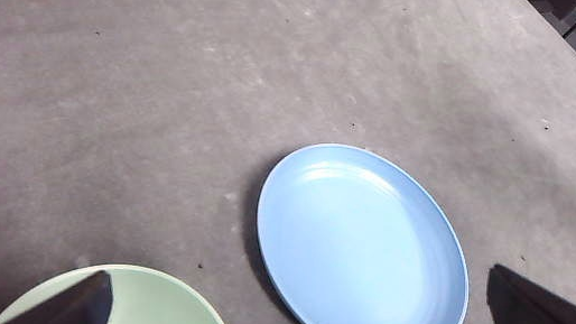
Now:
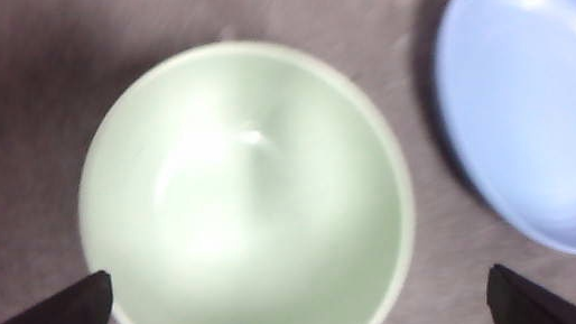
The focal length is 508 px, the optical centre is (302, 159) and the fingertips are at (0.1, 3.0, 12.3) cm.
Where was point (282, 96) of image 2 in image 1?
[131, 300]
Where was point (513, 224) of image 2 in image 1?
out of view
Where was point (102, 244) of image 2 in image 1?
out of view
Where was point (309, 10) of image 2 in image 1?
[152, 224]
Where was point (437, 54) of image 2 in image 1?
[259, 232]
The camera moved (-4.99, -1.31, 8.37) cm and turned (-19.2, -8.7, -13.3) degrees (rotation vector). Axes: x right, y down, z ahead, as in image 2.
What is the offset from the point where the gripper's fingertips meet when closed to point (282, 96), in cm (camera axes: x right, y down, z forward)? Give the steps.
Match in image 1: (131, 300)
Lens distortion: small
Without the rotation = (131, 300) rotated by (19.2, 8.7, 13.3) degrees = (209, 94)
Parallax in x = 209 − 282 = -73 px
Pixels from centre = 209 − 302 = -93 px
Depth = (focal length × move right − pixels from centre × move ahead) ÷ parallax = (508 × (-4.99) − (-93) × 8.37) ÷ (-73) = (-2534.92 − (-778.41)) ÷ (-73) = -1756.51 ÷ (-73) = 24.1 cm
Right of the camera = (x − centre x) × depth ÷ focal length = (282 − 302) × 24.1 ÷ 508 = -0.9 cm
Down from the camera = (y − centre y) × depth ÷ focal length = (96 − 159) × 24.1 ÷ 508 = -3.0 cm
From the fingertips = (right, down, depth) − fingertips = (-0.9, -3.0, 24.1) − (0.1, 3.0, 12.3) = (-1.0, -6.0, 11.8) cm
Between the fingers? no
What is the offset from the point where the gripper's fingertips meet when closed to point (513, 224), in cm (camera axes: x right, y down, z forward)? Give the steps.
Match in image 1: out of view, so can't triangulate
Estimated depth ≈ 30.0 cm
Right of the camera = (x − centre x) × depth ÷ focal length = (513 − 302) × 30.0 ÷ 508 = 12.5 cm
Down from the camera = (y − centre y) × depth ÷ focal length = (224 − 159) × 30.0 ÷ 508 = 3.8 cm
From the fingertips = (right, down, depth) − fingertips = (12.5, 3.8, 30.0) − (0.1, 3.0, 12.3) = (12.4, 0.8, 17.7) cm
Between the fingers? no
